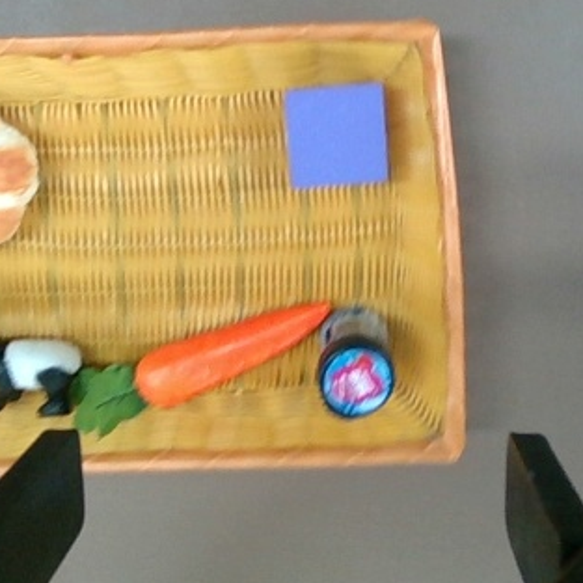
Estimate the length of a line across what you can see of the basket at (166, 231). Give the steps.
True size ≈ 27.7 cm
Opposite edges: (125, 35), (145, 470)
Size in pixels = sqrt((145 - 125)^2 + (470 - 35)^2) = 435 px
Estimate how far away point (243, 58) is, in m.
0.456
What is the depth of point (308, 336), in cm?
51.3
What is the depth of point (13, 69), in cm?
45.8
